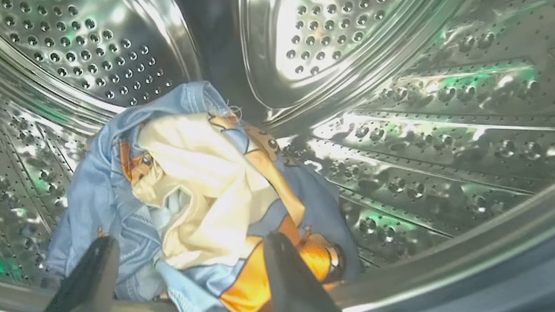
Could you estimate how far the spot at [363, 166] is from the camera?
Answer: 36.1 centimeters
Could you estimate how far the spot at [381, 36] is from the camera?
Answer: 37.8 centimeters
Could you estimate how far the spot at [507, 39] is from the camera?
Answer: 31.1 centimeters
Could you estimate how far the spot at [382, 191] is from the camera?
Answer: 33.7 centimeters
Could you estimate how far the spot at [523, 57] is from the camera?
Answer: 29.9 centimeters
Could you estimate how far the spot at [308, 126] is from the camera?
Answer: 41.8 centimeters
